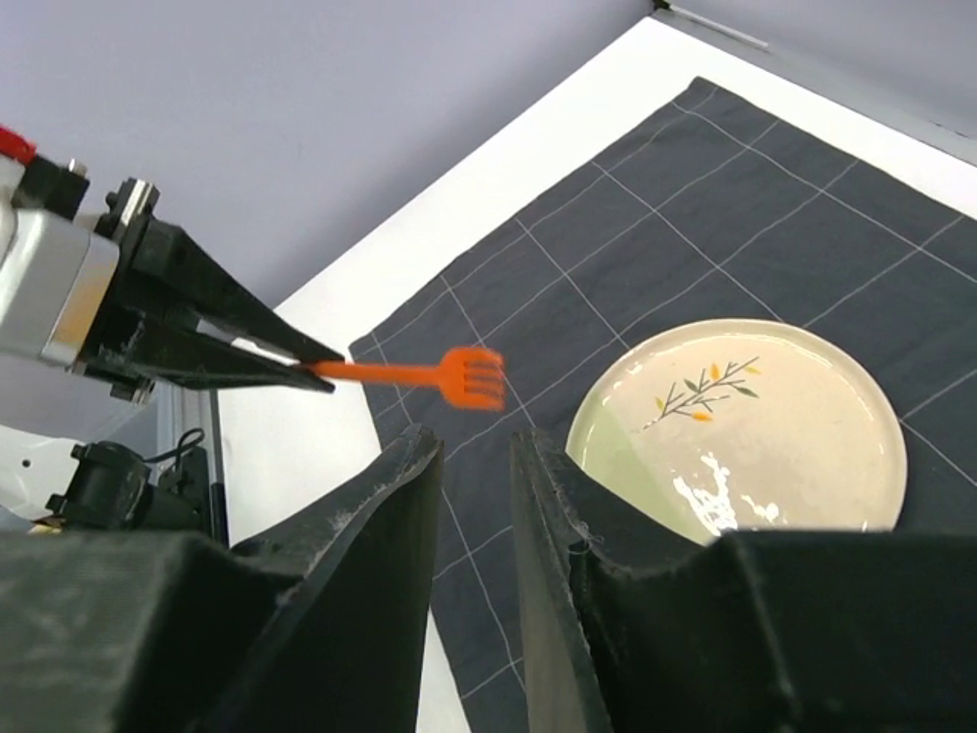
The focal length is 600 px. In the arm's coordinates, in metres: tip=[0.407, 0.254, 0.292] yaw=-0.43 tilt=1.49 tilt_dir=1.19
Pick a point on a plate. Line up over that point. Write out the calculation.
Plate: pixel (724, 426)
Going straight down, the gripper lands at: (703, 634)
Gap right in the image ≈ 0.040 m
Gap up in the image ≈ 0.127 m
Image right, in the arm's axes = (cos(yaw), sin(yaw)) = (cos(-0.43), sin(-0.43)) = (0.909, -0.417)
Image up, in the arm's axes = (-sin(yaw), cos(yaw)) = (0.417, 0.909)
Move = gap right × image right + gap up × image up = 0.040 × (0.909, -0.417) + 0.127 × (0.417, 0.909) = (0.089, 0.099) m
Goal = tip + move = (0.407, 0.254) + (0.089, 0.099) = (0.496, 0.353) m
Length of the move = √(0.089² + 0.099²) = 0.133 m
Lined up before moving (within 0.02 m)? 0.133 ≥ 0.02, so no
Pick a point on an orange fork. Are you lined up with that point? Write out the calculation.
Orange fork: pixel (469, 377)
Going straight down, the gripper lands at: (703, 634)
Gap right in the image ≈ -0.032 m
Gap up in the image ≈ 0.057 m
Image right, in the arm's axes = (cos(yaw), sin(yaw)) = (cos(-0.43), sin(-0.43)) = (0.909, -0.417)
Image up, in the arm's axes = (-sin(yaw), cos(yaw)) = (0.417, 0.909)
Move = gap right × image right + gap up × image up = -0.032 × (0.909, -0.417) + 0.057 × (0.417, 0.909) = (-0.005, 0.065) m
Goal = tip + move = (0.407, 0.254) + (-0.005, 0.065) = (0.402, 0.319) m
Length of the move = √((-0.005)² + 0.065²) = 0.065 m
Lined up (within 0.02 m)? 0.065 ≥ 0.02, so no
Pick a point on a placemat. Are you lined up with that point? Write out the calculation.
Placemat: pixel (718, 213)
Going straight down, the gripper lands at: (703, 634)
Gap right in the image ≈ 0.076 m
Gap up in the image ≈ 0.323 m
Image right, in the arm's axes = (cos(yaw), sin(yaw)) = (cos(-0.43), sin(-0.43)) = (0.909, -0.417)
Image up, in the arm's axes = (-sin(yaw), cos(yaw)) = (0.417, 0.909)
Move = gap right × image right + gap up × image up = 0.076 × (0.909, -0.417) + 0.323 × (0.417, 0.909) = (0.204, 0.262) m
Goal = tip + move = (0.407, 0.254) + (0.204, 0.262) = (0.611, 0.516) m
Length of the move = √(0.204² + 0.262²) = 0.332 m
Lined up (within 0.02 m)? 0.332 ≥ 0.02, so no
